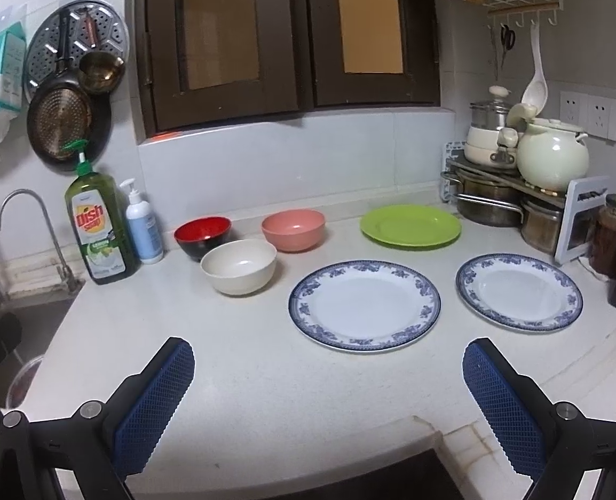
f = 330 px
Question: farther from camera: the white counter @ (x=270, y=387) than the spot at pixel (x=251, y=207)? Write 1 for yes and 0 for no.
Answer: 0

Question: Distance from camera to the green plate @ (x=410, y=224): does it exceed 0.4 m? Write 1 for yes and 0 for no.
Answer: 1

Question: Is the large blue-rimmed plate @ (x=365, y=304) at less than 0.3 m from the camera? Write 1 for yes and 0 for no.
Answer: 0

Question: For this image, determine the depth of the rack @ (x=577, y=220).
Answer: 0.447 m

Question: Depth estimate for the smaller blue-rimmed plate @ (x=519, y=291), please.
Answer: 0.446 m

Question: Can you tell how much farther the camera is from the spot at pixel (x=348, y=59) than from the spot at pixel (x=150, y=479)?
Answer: 0.462 m

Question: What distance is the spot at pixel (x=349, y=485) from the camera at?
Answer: 0.261 m

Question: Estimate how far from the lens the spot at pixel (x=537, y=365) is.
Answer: 0.312 m

